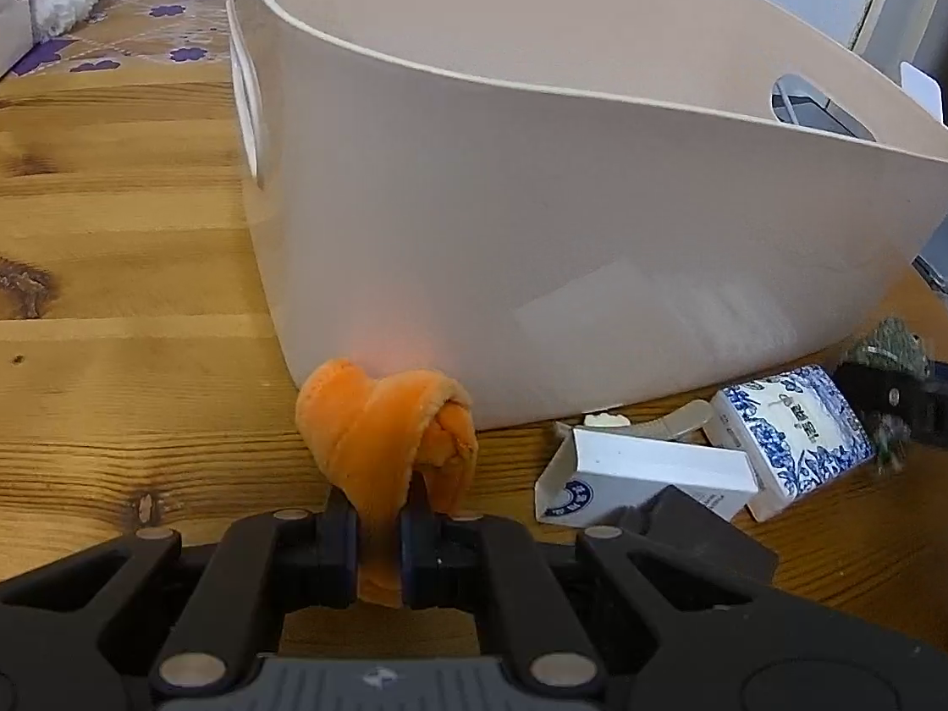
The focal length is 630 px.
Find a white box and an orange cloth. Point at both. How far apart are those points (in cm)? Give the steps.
White box: pixel (799, 433), depth ≈ 17.9 cm
Orange cloth: pixel (366, 433), depth ≈ 12.2 cm
Gap in the image plane ≈ 14.5 cm
Depth gap = 17.9 - 12.2 = 5.7 cm
Distance = √(gap in the image plane² + depth gap²) = √(14.5² + 5.7²) = 15.6 cm
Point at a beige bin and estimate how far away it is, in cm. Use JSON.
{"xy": [521, 166], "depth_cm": 10.4}
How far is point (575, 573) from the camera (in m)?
0.090
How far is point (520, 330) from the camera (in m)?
0.144
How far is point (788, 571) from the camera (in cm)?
16.5
